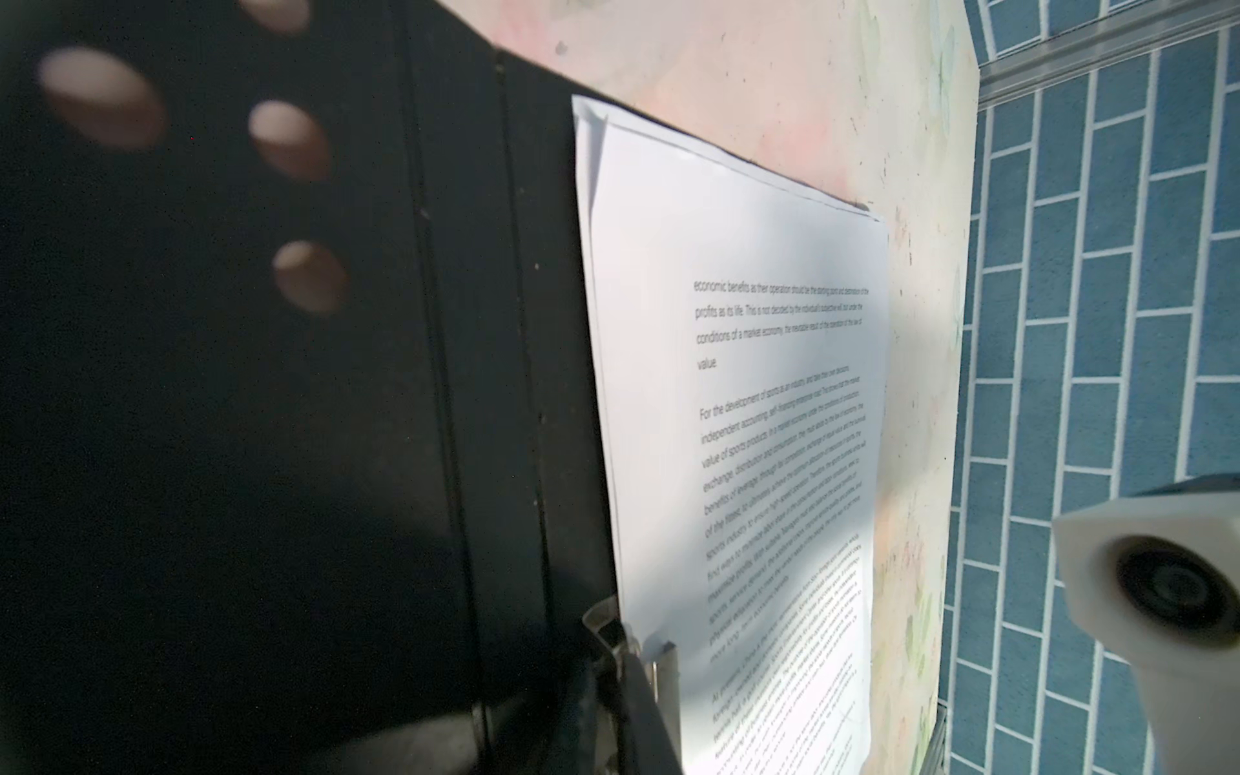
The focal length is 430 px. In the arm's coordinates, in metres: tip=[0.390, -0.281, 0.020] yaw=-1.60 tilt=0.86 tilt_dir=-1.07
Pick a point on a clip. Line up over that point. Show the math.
Clip: pixel (604, 624)
Where the gripper would land: (588, 663)
Gap right in the image ~ 0.005 m
Gap up in the image ~ 0.006 m
Image right, in the arm's axes = (cos(yaw), sin(yaw)) = (cos(-1.60), sin(-1.60)) = (-0.029, -1.000)
Image up, in the arm's axes = (-sin(yaw), cos(yaw)) = (1.000, -0.029)
Move = gap right * image right + gap up * image up = 0.005 * (-0.029, -1.000) + 0.006 * (1.000, -0.029) = (0.006, -0.005) m
Goal = tip + move = (0.390, -0.281) + (0.006, -0.005) = (0.396, -0.286) m
Distance to move = sqrt(0.006**2 + (-0.005)**2) = 0.008 m
Lined up before moving (within 0.02 m)? 0.008 < 0.02, so yes
